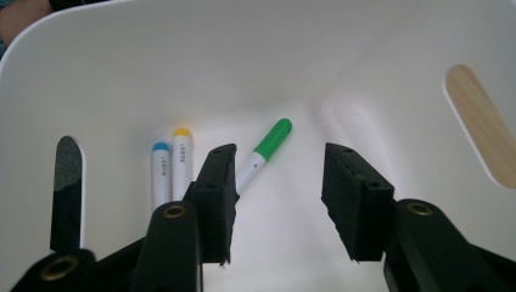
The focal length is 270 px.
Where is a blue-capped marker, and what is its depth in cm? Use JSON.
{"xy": [162, 170], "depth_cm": 23.4}
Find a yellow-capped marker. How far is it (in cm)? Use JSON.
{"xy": [181, 159], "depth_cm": 23.7}
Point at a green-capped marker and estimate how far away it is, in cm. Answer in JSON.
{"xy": [264, 149], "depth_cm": 24.2}
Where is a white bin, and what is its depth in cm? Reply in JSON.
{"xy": [123, 62], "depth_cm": 17.3}
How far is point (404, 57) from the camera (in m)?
0.20
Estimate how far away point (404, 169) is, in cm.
23.3
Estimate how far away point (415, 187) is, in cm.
22.4
